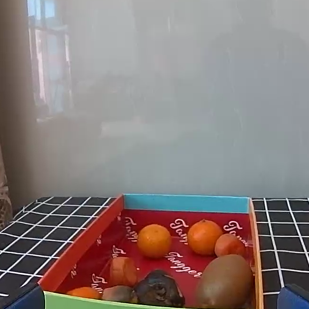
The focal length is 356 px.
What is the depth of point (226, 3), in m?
0.550
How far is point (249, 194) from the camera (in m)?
0.646
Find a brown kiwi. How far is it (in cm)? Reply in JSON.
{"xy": [225, 282], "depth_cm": 28.5}
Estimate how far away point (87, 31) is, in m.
0.609
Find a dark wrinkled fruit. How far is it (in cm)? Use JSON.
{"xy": [159, 289], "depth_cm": 30.0}
